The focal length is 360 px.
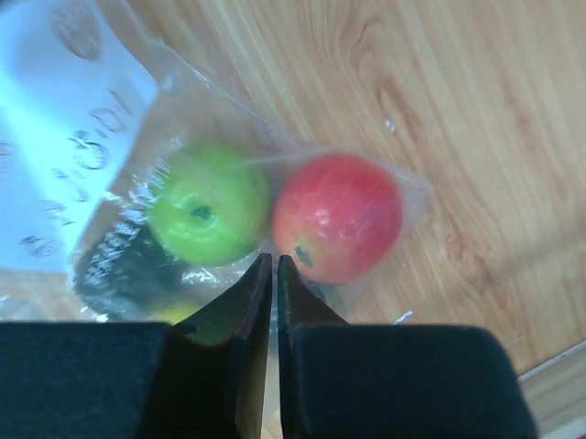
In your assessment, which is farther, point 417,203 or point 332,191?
point 417,203

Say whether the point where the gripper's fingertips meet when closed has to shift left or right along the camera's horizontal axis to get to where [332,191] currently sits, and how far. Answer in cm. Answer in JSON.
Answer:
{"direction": "right", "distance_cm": 3.0}

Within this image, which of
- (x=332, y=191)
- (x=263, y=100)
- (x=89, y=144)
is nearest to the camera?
(x=89, y=144)

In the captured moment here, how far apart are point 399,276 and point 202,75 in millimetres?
211

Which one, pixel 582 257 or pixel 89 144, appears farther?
pixel 582 257

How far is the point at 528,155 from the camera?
0.268 m

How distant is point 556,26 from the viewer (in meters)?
0.249

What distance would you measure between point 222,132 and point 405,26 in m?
0.147

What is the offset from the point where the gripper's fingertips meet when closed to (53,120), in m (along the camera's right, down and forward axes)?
(-0.104, -0.065, 0.016)

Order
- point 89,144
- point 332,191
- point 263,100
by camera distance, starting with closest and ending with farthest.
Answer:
point 89,144 → point 332,191 → point 263,100

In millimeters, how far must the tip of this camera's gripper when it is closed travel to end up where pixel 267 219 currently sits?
69

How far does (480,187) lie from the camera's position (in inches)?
10.68

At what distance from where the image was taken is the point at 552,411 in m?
0.269

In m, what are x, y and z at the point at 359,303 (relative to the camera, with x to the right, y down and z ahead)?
(0.056, 0.069, 0.286)

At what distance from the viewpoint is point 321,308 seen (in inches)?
3.52

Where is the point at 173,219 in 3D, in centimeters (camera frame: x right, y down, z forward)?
(-6.5, 0.1, 19.8)

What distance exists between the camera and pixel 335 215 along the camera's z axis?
0.649 ft

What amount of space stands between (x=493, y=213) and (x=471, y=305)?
0.078 metres

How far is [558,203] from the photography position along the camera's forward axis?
277 millimetres

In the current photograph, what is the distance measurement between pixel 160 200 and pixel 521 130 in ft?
0.852

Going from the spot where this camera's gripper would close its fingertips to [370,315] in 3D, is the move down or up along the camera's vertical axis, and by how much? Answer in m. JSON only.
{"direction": "down", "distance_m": 0.061}

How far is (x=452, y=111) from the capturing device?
0.848 feet

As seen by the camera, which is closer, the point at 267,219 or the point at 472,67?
the point at 267,219

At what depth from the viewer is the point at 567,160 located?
270 millimetres

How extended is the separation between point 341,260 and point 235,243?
62 millimetres

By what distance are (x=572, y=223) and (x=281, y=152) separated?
238 mm

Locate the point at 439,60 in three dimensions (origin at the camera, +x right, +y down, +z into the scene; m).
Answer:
(0.106, -0.111, 0.251)
